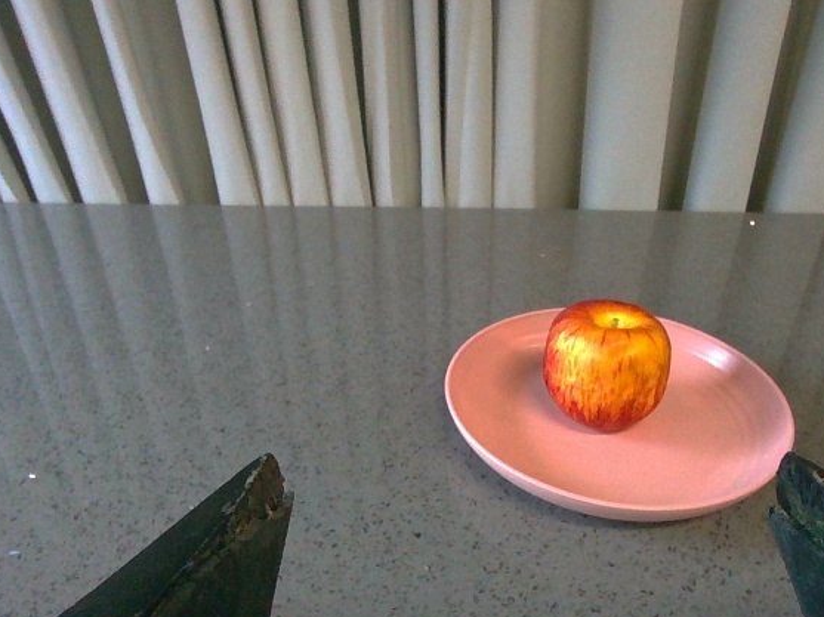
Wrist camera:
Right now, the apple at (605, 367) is 22 centimetres from the gripper tips.
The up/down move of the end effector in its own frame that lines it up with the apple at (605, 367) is 10 centimetres down.
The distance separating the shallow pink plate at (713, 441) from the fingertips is 27 centimetres.
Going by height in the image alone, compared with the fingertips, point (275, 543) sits lower.
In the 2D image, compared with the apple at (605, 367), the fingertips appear lower.
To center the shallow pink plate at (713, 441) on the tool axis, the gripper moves 13 centimetres to the right and 15 centimetres down.
